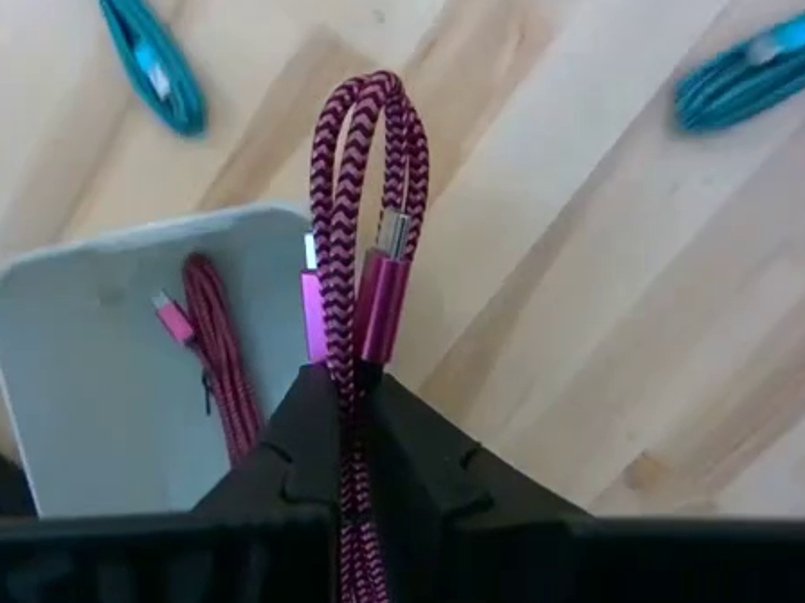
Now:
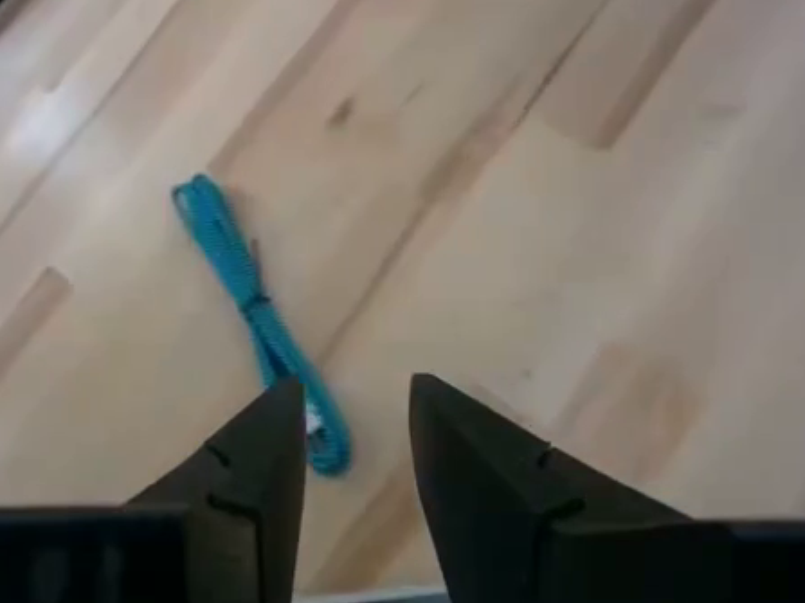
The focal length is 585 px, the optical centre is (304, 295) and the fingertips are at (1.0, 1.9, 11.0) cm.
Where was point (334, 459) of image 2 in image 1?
[185, 122]
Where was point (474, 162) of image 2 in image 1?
out of view
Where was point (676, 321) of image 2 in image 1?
out of view
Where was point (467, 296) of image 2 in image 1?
out of view
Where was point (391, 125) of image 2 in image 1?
out of view
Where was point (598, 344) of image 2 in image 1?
out of view
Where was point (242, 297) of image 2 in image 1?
out of view
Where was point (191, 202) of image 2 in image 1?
out of view
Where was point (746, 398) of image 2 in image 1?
[600, 22]
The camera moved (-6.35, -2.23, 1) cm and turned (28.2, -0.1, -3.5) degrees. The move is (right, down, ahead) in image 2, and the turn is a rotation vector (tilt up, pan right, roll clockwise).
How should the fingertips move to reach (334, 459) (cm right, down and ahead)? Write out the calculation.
In image 1: (185, 122)
Lens distortion: small
Without the rotation = (185, 122) rotated by (-28.2, 0.1, 3.5) degrees = (191, 409)
Parallax in x = 191 − 334 = -143 px
Pixels from centre = 191 − 304 = -113 px
Depth = (focal length × move right − pixels from centre × move ahead) / parallax = (585 × (-6.35) − (-113) × 1) / (-143) = (-3714.75 − (-113)) / (-143) = -3601.75 / (-143) = 25.2 cm
Right of the camera = (x − centre x) × depth / focal length = (334 − 304) × 25.2 / 585 = 1.3 cm
Down from the camera = (y − centre y) × depth / focal length = (459 − 295) × 25.2 / 585 = 7.1 cm
Offset = (right, down, depth) − fingertips = (1.3, 7.1, 25.2) − (1.0, 1.9, 11.0) = (0.3, 5.2, 14.2) cm
Between the fingers? no
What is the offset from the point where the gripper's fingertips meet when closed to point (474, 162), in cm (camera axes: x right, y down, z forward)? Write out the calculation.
In image 1: out of view, so can't triangulate
Depth by eye ≈ 29.5 cm
Right of the camera = (x − centre x) × depth / focal length = (474 − 304) × 29.5 / 585 = 8.6 cm
Down from the camera = (y − centre y) × depth / focal length = (162 − 295) × 29.5 / 585 = -6.7 cm
Offset = (right, down, depth) − fingertips = (8.6, -6.7, 29.5) − (1.0, 1.9, 11.0) = (7.6, -8.6, 18.5) cm
Between the fingers? no
